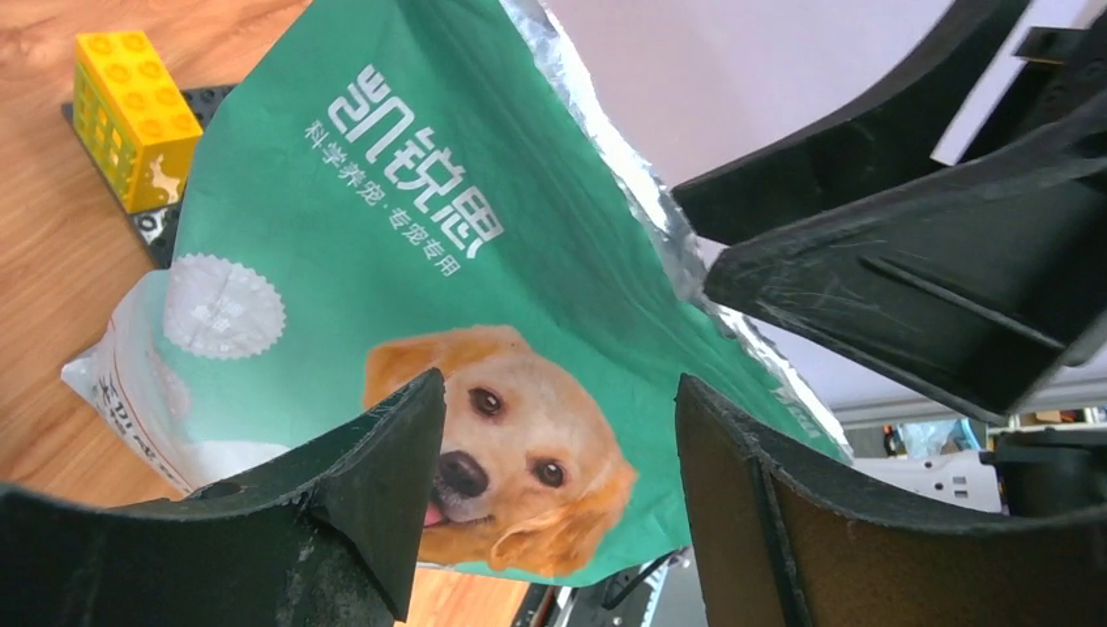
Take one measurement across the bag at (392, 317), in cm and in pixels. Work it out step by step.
Real size ≈ 21.3 cm
Endpoints: (234, 92), (580, 584)
Size in pixels = √((580 - 234)² + (584 - 92)²) = 601 px
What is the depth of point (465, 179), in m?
0.169
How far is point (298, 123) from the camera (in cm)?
16.0
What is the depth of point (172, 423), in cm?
22.4
